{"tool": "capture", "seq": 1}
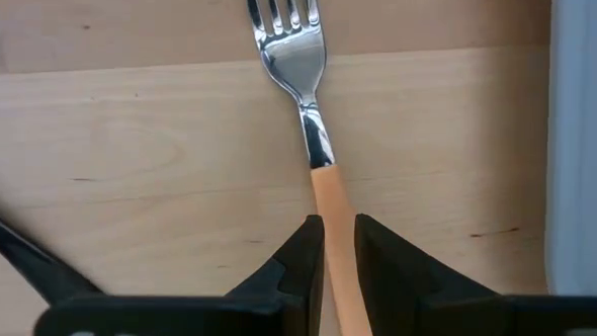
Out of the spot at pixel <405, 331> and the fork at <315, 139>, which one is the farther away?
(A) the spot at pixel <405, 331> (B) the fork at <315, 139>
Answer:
(B) the fork at <315, 139>
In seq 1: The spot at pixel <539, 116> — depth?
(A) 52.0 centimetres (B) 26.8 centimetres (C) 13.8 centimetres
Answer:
(C) 13.8 centimetres
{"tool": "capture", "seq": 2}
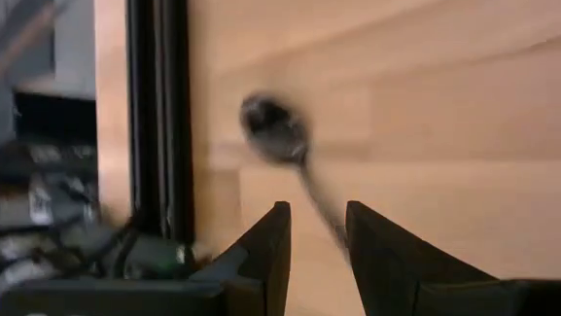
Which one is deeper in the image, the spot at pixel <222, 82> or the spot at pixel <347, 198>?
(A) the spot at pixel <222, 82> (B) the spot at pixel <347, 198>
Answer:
(A) the spot at pixel <222, 82>
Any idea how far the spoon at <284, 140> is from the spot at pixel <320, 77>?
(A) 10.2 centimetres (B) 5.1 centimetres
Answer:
(B) 5.1 centimetres
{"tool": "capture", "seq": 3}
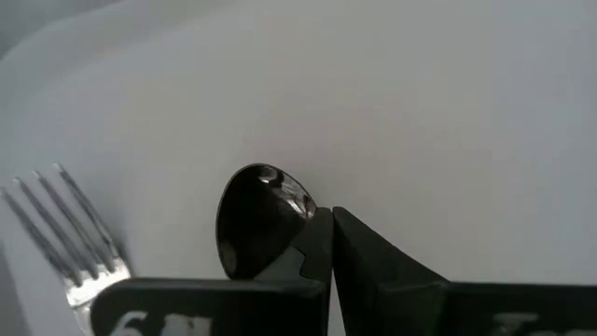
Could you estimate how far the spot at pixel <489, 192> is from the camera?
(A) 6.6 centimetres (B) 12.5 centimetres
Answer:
(B) 12.5 centimetres
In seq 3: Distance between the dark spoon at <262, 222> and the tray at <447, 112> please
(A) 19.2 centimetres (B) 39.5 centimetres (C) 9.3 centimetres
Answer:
(C) 9.3 centimetres
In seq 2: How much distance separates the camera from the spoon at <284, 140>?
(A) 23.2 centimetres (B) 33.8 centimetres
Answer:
(A) 23.2 centimetres
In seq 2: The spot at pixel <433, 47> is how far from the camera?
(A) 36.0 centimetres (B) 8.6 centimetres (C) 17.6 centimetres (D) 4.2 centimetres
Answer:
(C) 17.6 centimetres
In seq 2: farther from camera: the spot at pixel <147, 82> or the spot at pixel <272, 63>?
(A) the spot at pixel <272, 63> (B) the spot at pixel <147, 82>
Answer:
(B) the spot at pixel <147, 82>
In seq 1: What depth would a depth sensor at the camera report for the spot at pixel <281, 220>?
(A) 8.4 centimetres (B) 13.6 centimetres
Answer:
(B) 13.6 centimetres
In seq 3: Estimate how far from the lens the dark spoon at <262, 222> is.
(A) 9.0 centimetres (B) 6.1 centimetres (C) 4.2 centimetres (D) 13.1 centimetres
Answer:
(D) 13.1 centimetres
